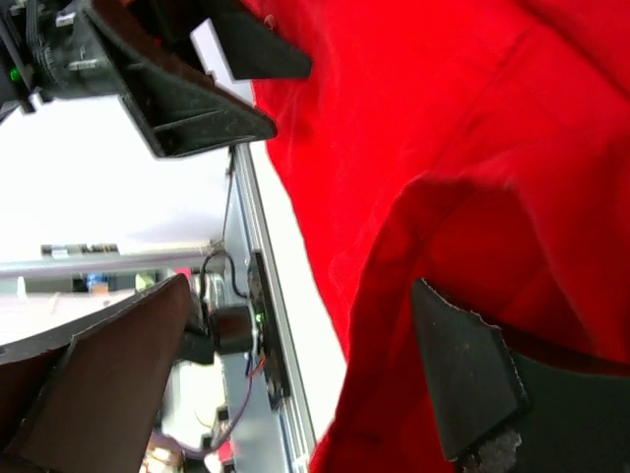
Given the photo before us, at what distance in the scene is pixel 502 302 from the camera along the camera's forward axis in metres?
0.123

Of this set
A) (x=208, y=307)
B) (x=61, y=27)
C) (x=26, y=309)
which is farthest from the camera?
(x=208, y=307)

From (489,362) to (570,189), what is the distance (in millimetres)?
46

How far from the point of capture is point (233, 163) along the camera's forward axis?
68.1 cm

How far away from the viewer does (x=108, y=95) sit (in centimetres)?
29.4

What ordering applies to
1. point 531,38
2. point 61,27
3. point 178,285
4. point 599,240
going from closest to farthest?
point 599,240 → point 531,38 → point 178,285 → point 61,27

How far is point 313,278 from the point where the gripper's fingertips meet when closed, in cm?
15.5

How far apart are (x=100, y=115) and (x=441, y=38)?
0.540 metres

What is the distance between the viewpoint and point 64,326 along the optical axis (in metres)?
0.093

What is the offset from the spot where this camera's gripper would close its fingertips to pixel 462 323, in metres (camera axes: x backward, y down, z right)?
(0.048, 0.005, 0.045)

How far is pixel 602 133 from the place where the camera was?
0.310 feet

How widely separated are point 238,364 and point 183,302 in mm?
633

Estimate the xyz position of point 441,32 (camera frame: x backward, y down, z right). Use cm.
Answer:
(-15.7, -8.6, 5.2)

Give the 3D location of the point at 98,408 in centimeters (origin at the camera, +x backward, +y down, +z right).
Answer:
(-8.7, 3.8, -4.9)

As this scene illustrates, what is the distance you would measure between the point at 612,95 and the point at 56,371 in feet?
0.460

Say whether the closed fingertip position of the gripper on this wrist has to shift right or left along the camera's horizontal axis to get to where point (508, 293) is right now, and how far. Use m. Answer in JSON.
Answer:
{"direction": "right", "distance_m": 0.068}

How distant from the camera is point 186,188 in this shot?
70.1 centimetres

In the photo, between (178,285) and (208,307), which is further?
(208,307)

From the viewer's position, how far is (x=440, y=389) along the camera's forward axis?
11.7cm

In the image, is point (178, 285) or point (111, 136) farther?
point (111, 136)

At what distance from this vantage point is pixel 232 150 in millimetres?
669

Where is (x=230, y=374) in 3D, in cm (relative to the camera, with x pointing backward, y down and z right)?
(-83.7, 28.8, -18.4)

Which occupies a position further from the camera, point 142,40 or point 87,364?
point 142,40

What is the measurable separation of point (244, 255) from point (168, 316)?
1.641 feet

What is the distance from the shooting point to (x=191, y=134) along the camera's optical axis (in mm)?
262

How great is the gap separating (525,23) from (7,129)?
0.650 meters

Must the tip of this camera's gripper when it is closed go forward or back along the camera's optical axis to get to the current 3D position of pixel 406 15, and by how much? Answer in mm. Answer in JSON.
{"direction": "forward", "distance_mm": 29}
